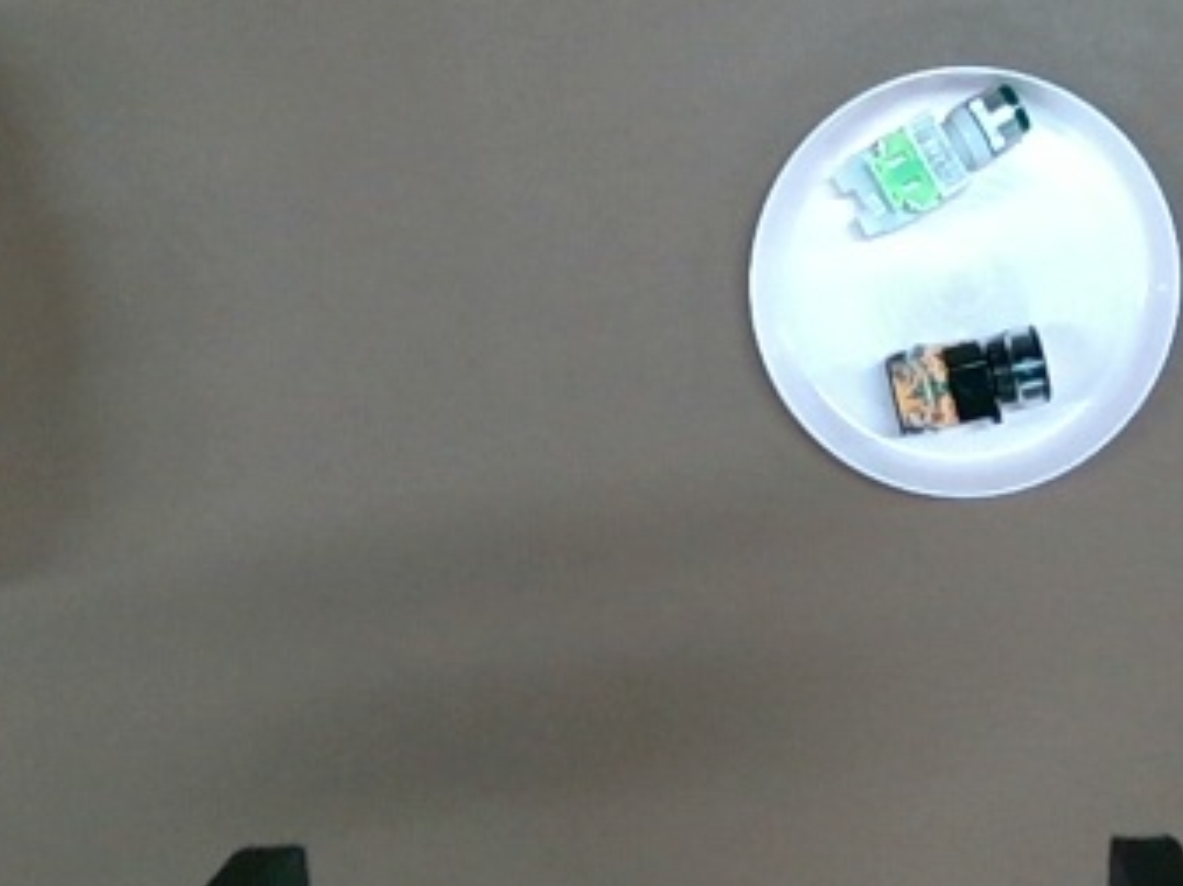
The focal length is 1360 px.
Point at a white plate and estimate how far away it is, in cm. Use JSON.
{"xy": [1058, 243], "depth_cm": 59.1}
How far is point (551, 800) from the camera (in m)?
0.623
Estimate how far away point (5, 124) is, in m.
0.603
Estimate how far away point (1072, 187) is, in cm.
58.7
